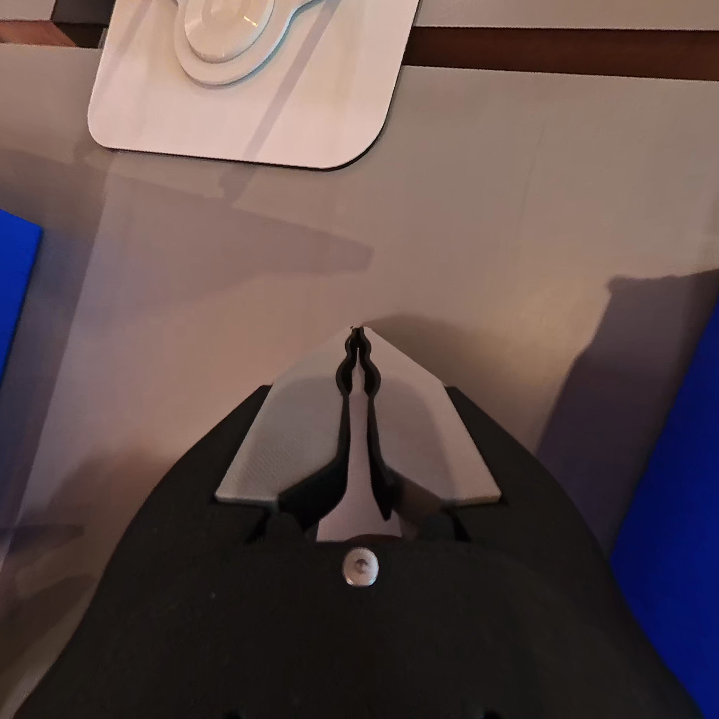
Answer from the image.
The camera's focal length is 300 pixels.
The depth of the blue bin at (x=680, y=506) is 3.8 inches.
Judging by eye, point (x=183, y=440) is 7.2 inches from the camera.
The z-distance from the camera to point (x=472, y=394) is 5.5 inches.
The z-distance from the camera to point (x=283, y=207) is 6.8 inches.
The estimated depth of point (x=158, y=163) from the camera is 8.0 inches.
Comparing how far point (x=448, y=404) and point (x=320, y=201) are from the camera, the farther is point (x=320, y=201).
Looking through the camera, point (x=332, y=601) is about 1.8 inches away.
